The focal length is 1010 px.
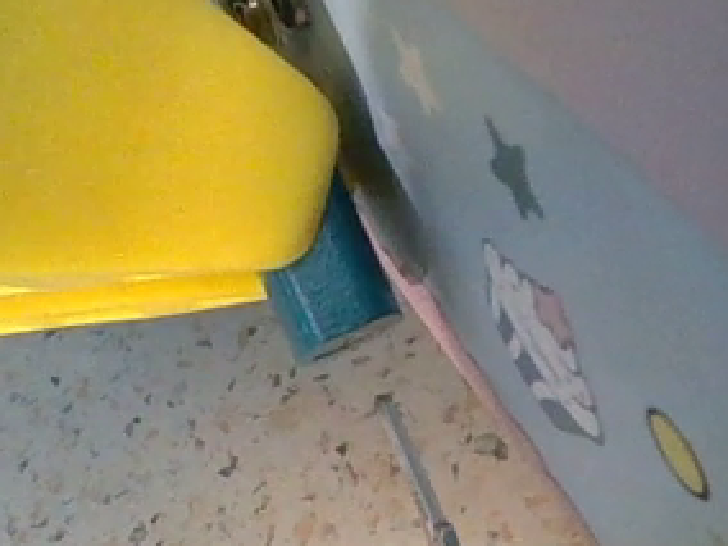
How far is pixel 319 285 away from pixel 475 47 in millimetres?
41

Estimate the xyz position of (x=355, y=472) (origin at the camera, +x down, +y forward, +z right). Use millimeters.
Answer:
(30, 150, -1)

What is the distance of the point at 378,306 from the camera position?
96mm

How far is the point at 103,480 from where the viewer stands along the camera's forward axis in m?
0.17

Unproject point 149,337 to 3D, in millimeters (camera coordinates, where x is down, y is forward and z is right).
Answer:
(12, 188, -38)

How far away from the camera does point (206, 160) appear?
0.263ft

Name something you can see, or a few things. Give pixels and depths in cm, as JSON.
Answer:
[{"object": "key", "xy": [437, 537], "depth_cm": 13.5}]

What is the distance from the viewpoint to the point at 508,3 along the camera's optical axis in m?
0.05

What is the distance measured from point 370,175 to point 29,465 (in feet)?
0.37

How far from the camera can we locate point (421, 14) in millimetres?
63

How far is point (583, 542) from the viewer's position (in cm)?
12.6

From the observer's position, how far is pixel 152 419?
176 mm

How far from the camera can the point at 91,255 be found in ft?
0.25
